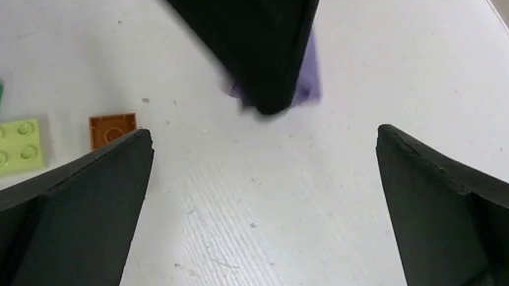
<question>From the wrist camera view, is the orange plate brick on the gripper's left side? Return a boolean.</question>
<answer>True</answer>
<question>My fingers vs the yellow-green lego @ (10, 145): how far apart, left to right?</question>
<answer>162 mm left.</answer>
